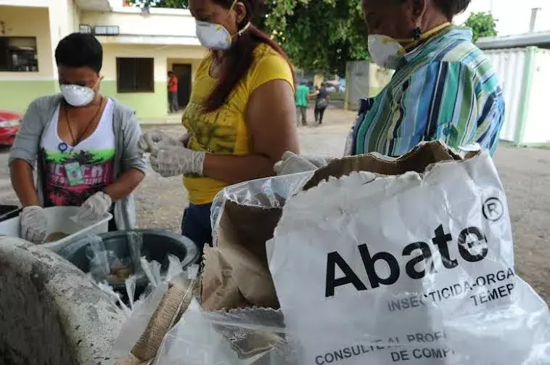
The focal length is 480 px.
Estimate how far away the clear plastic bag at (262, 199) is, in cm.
70.6
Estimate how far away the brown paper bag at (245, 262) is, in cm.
65.9
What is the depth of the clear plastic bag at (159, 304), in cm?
71.0
